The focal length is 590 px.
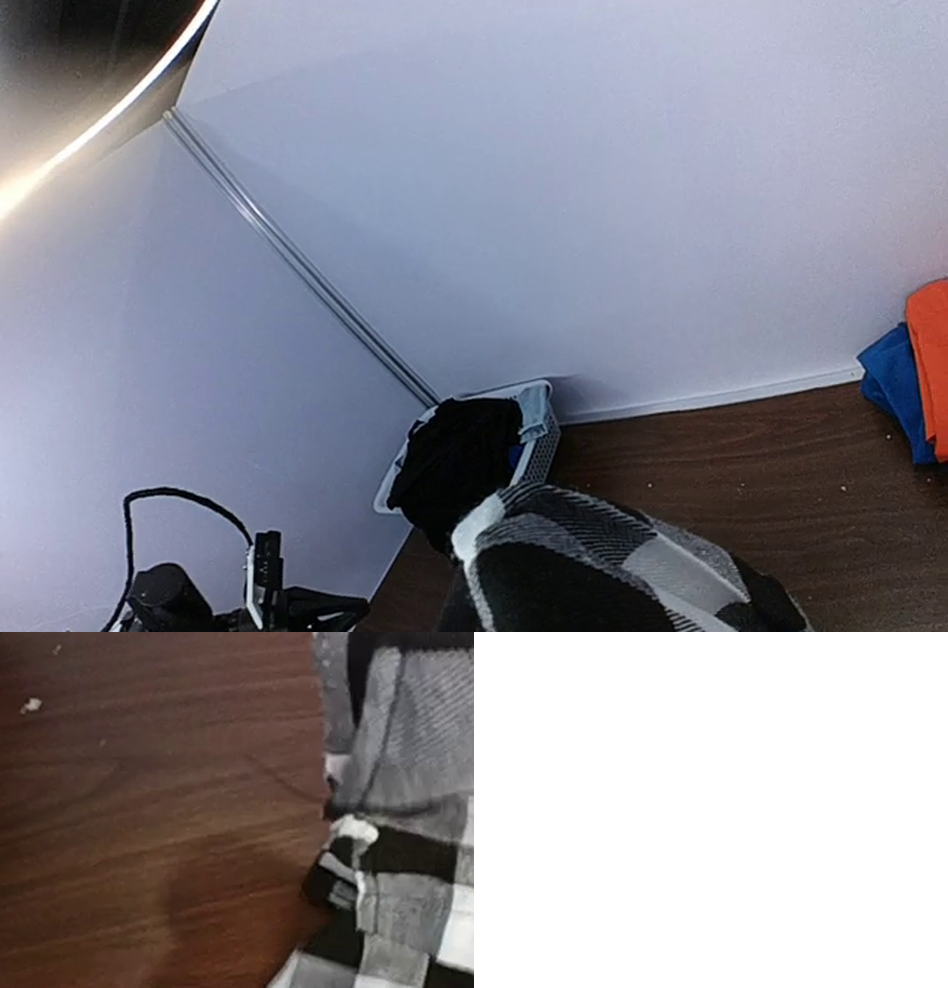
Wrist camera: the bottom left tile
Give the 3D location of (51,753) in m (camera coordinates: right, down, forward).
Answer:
(-0.112, -0.034, 0.340)

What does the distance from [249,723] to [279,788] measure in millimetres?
48

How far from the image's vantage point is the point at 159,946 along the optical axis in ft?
0.976

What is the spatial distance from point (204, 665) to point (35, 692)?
113 millimetres

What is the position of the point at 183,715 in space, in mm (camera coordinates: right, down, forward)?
(-33, -59, 363)

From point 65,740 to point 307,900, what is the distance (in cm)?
17.2

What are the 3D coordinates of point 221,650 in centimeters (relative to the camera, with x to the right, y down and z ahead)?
(-0.9, -10.8, 39.0)

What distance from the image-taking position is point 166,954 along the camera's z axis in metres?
0.296

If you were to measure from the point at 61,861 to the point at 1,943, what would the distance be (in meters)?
0.057

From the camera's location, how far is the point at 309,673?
1.280 feet

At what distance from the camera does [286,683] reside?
38.4cm

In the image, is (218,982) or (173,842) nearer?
(218,982)

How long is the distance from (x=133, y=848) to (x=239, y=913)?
0.068m

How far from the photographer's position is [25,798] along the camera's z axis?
1.068 ft

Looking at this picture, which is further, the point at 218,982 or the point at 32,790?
the point at 32,790

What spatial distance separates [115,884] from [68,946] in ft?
0.140

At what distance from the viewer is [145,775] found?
341 millimetres

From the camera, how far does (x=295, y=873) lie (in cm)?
32.5

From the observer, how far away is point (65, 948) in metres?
0.291

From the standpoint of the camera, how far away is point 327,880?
31.3cm
